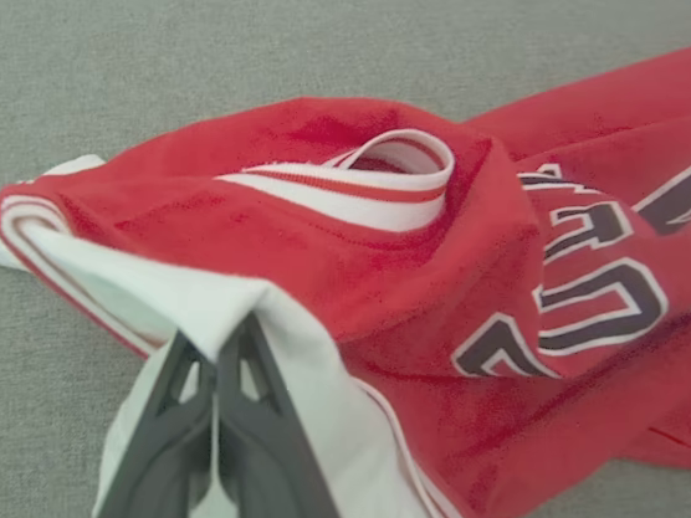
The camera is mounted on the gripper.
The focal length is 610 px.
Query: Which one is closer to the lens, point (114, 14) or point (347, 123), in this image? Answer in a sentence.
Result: Between point (347, 123) and point (114, 14), the nearer to the camera turns out to be point (347, 123).
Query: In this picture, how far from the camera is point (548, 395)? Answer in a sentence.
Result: Looking through the camera, point (548, 395) is about 8.3 inches away.
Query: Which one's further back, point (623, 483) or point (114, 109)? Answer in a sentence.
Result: In terms of distance to the camera, between point (623, 483) and point (114, 109) the larger belongs to point (114, 109).
